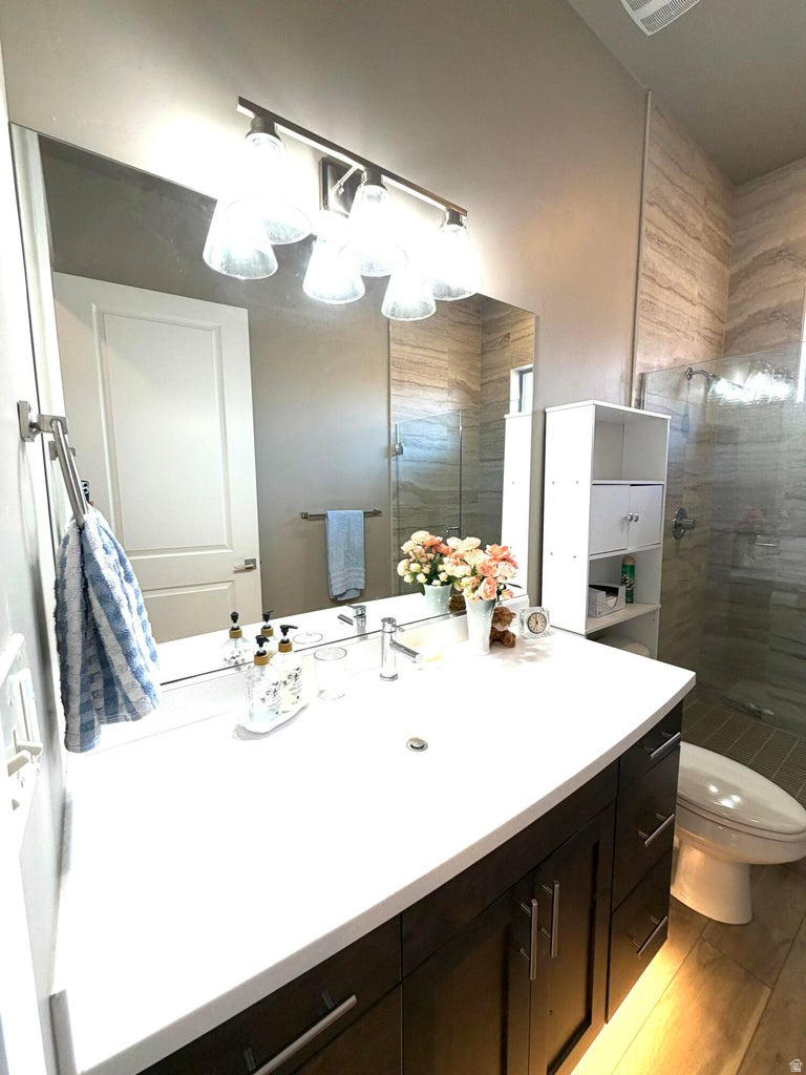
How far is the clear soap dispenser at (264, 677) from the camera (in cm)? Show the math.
Edge pixels: (262, 635), (254, 733)
Real size: about 21.8 cm
Size in pixels = sqrt((262 - 254)^2 + (733 - 635)^2) = 98 px
Focal length: about 430 px
Distance = focal length * real size / size in pixels = 430 * 21.8 / 98 = 95.7 cm
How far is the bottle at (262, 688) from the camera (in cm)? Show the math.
Edge pixels: (264, 637), (259, 731)
Real size: about 20.9 cm
Size in pixels = sqrt((264 - 259)^2 + (731 - 637)^2) = 94 px
Distance = focal length * real size / size in pixels = 430 * 20.9 / 94 = 95.6 cm
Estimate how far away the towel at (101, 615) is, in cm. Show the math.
Edge pixels: (73, 519), (92, 750)
Real size: about 34.2 cm
Size in pixels = sqrt((92 - 73)^2 + (750 - 519)^2) = 232 px
Distance = focal length * real size / size in pixels = 430 * 34.2 / 232 = 63.4 cm
